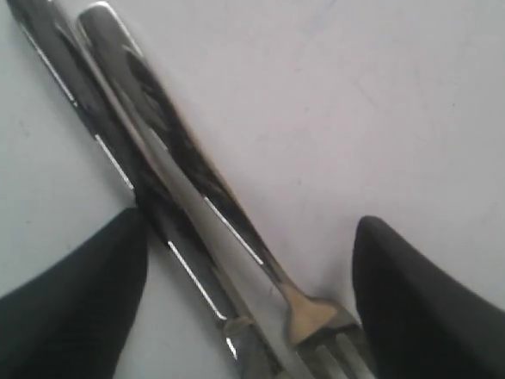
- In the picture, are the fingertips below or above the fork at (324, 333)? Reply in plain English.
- The fingertips appear above the fork at (324, 333) in the picture.
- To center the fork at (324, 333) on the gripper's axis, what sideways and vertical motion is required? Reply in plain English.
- In the plane at right angles to the fingers, the tool must move to align with the fork at (324, 333) by 2.2 cm right and 3.0 cm down.
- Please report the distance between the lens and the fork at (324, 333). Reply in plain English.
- The picture puts the fork at (324, 333) at a depth of 14.0 cm.
